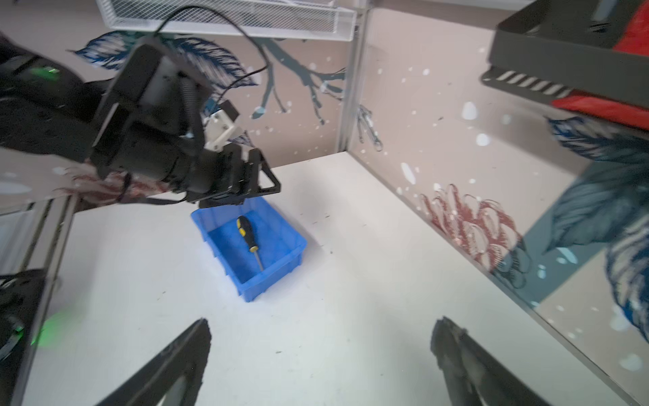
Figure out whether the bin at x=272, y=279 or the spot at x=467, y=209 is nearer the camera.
The bin at x=272, y=279.
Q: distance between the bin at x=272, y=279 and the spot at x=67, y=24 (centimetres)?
Roughly 53.5 centimeters.
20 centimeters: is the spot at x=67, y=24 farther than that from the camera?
yes
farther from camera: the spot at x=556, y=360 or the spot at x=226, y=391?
The spot at x=556, y=360 is the more distant one.
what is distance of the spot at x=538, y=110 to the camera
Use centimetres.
The spot at x=538, y=110 sits about 37.7 centimeters away.
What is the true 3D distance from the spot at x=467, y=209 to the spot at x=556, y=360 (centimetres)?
~27.0 centimeters
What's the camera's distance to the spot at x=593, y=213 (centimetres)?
35.1 centimeters.
